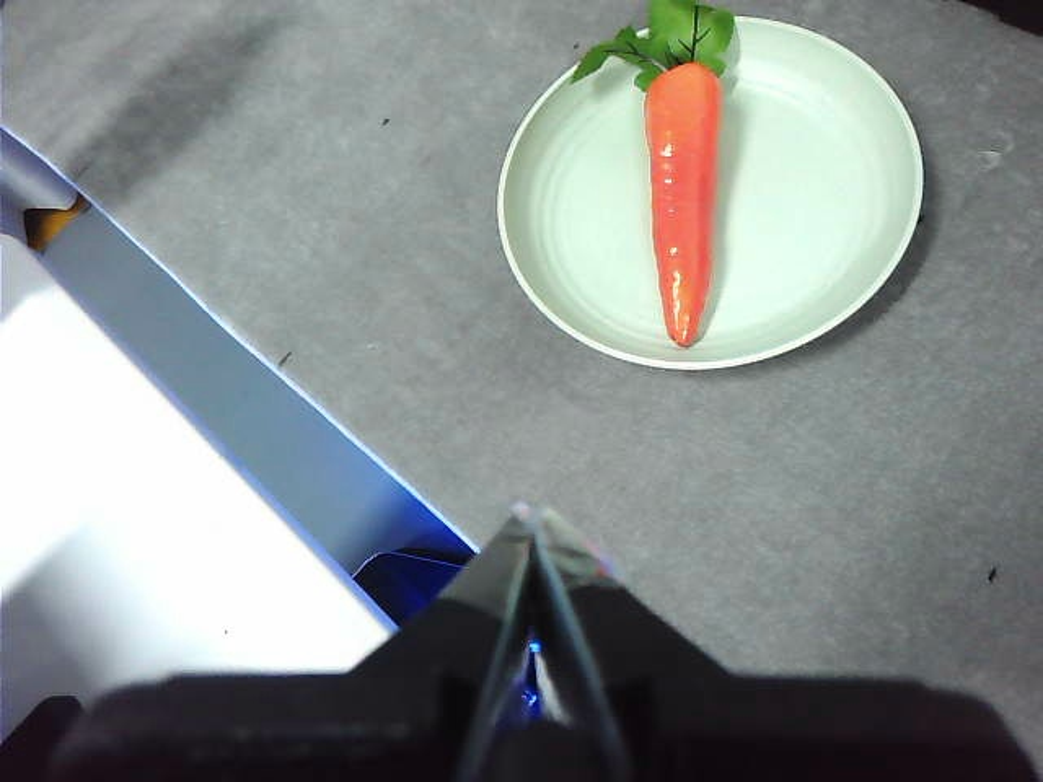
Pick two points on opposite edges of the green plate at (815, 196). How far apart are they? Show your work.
Actual size ≈ 19.7 cm
Edges: (510, 266), (916, 136)
Size in the image = √((916 − 510)² + (266 − 136)²) = 426 px
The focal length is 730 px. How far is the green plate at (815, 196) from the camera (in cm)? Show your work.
Distance = focal length × actual size ÷ size in the image = 730 × 19.7 ÷ 426 = 33.8 cm
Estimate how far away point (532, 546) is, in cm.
11.4
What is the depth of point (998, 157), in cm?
35.5
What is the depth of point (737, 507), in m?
0.325
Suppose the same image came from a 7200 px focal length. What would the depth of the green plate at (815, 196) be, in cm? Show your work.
Distance = focal length × actual size ÷ size in the image = 7200 × 19.7 ÷ 426 = 333.0 cm
